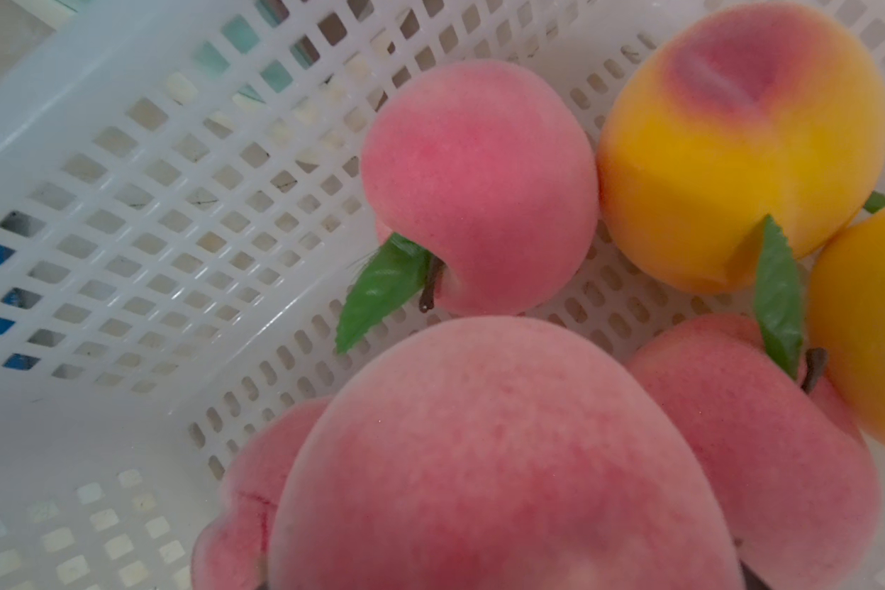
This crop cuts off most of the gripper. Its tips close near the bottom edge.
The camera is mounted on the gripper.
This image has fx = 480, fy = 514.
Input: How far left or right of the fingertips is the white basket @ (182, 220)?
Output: left by 10.7 cm
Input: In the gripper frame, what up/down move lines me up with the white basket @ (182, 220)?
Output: up by 4.3 cm
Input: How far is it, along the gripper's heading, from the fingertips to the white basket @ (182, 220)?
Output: 8.8 cm
